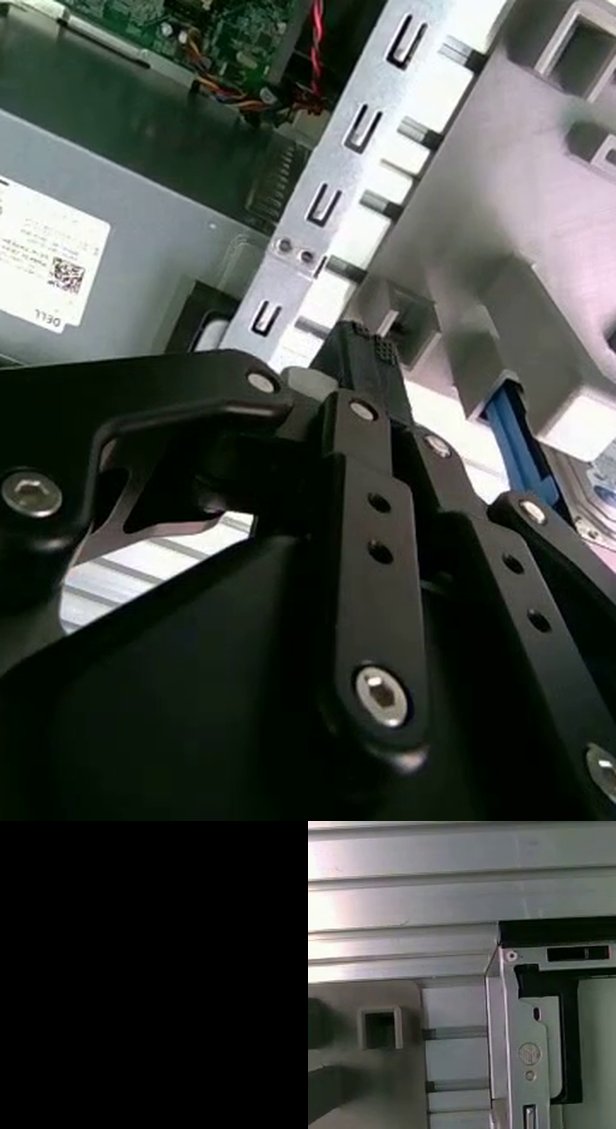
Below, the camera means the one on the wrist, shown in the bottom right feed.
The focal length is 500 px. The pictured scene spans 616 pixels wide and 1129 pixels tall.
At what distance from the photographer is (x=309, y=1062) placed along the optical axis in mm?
370

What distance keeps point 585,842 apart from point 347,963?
0.678 feet

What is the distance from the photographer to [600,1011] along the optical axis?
8.62 inches

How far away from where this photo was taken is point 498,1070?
14.34 inches

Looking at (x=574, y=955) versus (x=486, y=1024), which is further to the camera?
(x=486, y=1024)

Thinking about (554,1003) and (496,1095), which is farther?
(496,1095)

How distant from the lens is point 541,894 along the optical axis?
38.7 cm

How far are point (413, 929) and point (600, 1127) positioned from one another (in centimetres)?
22.2

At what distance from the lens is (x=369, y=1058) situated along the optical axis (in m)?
0.371

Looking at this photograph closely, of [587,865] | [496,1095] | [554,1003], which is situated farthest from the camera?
[587,865]

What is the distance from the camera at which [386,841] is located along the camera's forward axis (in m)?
0.391

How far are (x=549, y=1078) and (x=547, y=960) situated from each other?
5.0cm

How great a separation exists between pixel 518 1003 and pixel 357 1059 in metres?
0.200

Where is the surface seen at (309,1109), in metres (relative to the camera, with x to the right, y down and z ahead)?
(-0.089, 0.079, 0.286)

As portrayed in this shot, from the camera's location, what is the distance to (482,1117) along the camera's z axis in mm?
371

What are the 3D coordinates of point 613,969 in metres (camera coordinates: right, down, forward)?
(0.066, -0.002, 0.215)

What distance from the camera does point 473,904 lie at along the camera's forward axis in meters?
0.386

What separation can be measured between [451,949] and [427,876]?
59 mm

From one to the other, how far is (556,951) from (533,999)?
0.076ft

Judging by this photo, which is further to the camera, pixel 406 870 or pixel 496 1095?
pixel 406 870

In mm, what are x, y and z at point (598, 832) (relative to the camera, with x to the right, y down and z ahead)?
(108, -111, 391)

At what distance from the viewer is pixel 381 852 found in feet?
1.282

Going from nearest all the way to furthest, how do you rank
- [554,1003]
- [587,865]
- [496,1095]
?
1. [554,1003]
2. [496,1095]
3. [587,865]
